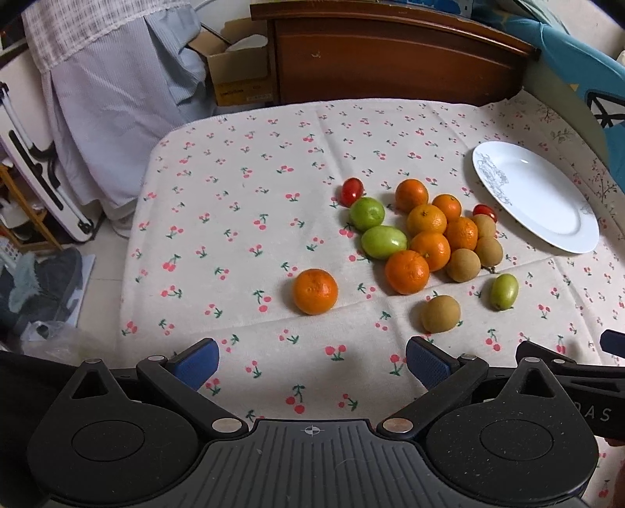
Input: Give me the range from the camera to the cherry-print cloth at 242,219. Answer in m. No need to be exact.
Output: 0.26 m
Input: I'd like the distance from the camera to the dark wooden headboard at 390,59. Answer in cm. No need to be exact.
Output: 37 cm
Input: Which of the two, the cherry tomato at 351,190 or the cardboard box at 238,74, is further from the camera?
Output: the cardboard box
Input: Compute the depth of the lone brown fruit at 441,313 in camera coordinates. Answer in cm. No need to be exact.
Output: 18 cm
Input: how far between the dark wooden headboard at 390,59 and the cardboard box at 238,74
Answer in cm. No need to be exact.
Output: 31 cm
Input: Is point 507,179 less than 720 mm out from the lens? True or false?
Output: true
